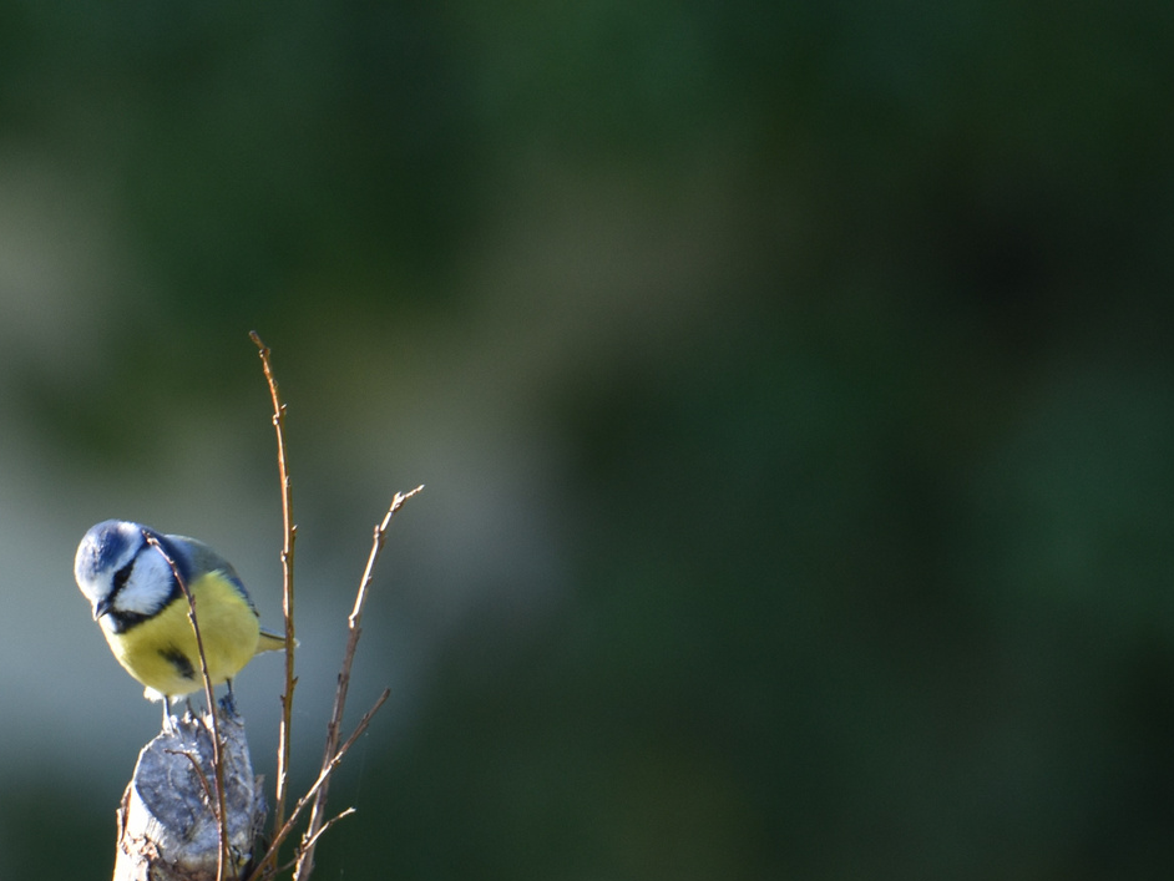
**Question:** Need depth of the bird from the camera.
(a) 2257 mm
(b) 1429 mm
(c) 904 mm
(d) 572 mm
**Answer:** (c) 904 mm

